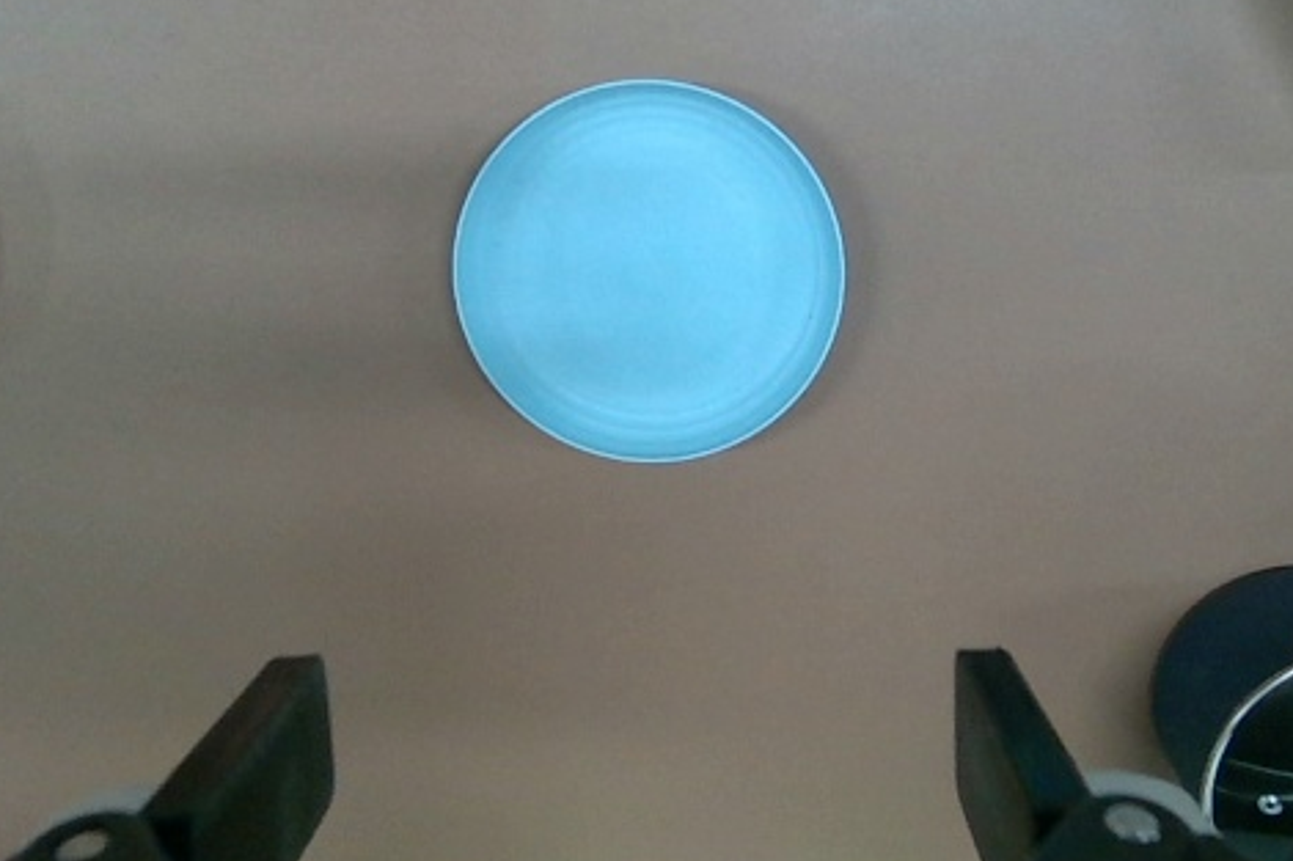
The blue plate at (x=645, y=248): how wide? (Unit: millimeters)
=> Around 202 millimetres
